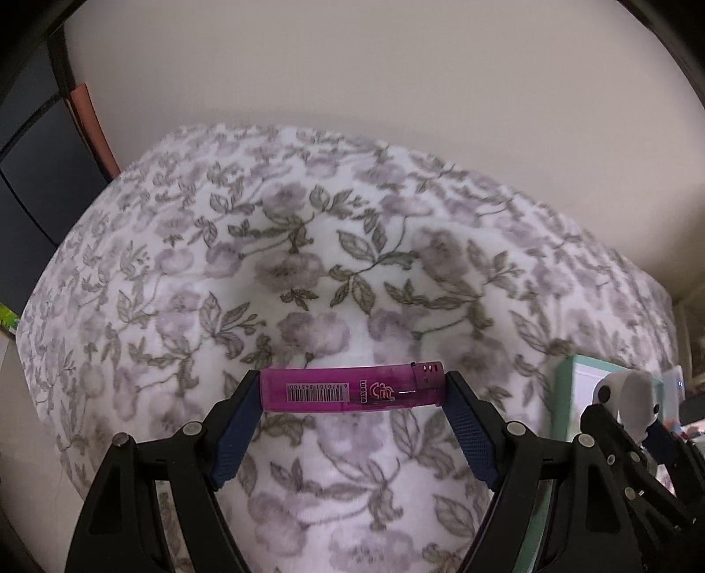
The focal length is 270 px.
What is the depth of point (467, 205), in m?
0.322
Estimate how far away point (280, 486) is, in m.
0.179
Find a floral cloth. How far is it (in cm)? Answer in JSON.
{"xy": [238, 249], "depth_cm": 28.9}
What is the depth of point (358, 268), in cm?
27.4
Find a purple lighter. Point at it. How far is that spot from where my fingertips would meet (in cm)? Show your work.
Where the fingertips would meet: pixel (350, 373), depth ≈ 13.1 cm
Purple lighter: pixel (309, 390), depth ≈ 10.6 cm
Ahead = object depth - fingertip depth = 10.6 - 13.1 = -2.5 cm
Right of the fingertips ≈ -1.7 cm
Down from the fingertips ≈ 0.1 cm
Total distance = sqrt(ahead^2 + right^2 + down^2) = sqrt((-2.5)^2 + (-1.7)^2 + 0.1^2) = 3.0 cm
